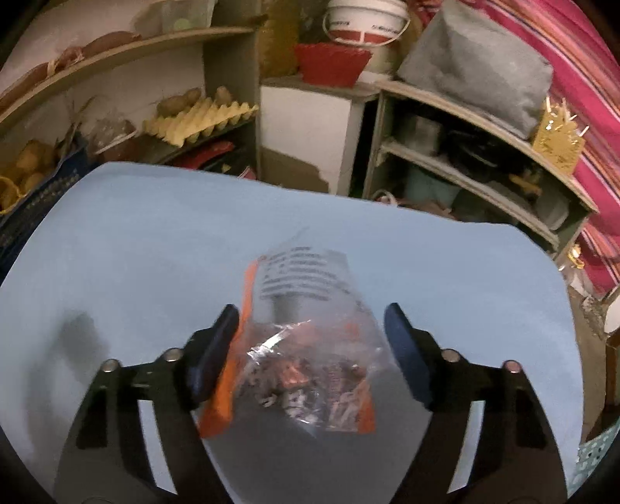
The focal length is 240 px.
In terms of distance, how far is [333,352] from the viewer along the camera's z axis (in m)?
0.090

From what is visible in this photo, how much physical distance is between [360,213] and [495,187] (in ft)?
2.239

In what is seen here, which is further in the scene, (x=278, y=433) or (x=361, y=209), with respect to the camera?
(x=361, y=209)

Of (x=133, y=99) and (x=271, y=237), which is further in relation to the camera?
(x=133, y=99)

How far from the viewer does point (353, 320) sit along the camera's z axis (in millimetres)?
95

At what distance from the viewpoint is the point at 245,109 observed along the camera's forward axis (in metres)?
0.606

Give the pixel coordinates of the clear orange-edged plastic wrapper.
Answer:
[298, 349]

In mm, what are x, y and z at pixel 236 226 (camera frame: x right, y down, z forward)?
(-57, -16, 181)

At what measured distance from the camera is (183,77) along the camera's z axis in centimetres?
57.7

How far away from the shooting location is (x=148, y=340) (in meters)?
0.118

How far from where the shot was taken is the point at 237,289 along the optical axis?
147 millimetres

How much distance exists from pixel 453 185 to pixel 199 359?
922 mm

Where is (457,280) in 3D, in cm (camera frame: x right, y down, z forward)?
(11.4, 2.5, 15.8)

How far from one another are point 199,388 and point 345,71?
2.324 feet

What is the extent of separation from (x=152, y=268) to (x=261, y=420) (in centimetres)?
13.2

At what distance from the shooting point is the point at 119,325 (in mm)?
120

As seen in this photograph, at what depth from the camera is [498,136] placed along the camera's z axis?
412 mm

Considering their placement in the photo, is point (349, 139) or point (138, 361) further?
point (349, 139)
